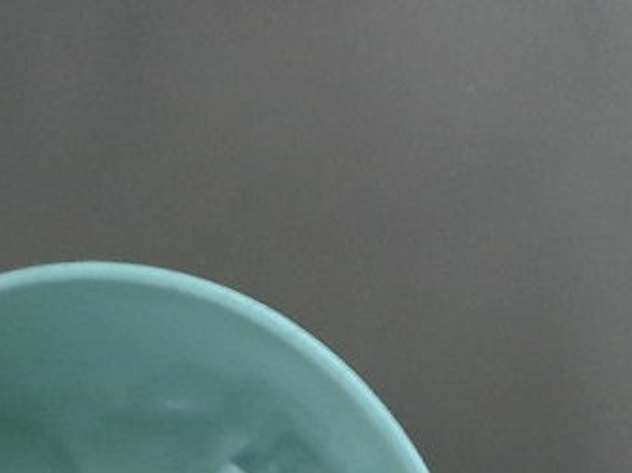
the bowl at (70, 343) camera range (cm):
18.5
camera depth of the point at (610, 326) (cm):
20.1
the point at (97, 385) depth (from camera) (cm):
19.2
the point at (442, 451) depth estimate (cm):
20.1
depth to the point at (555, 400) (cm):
20.0
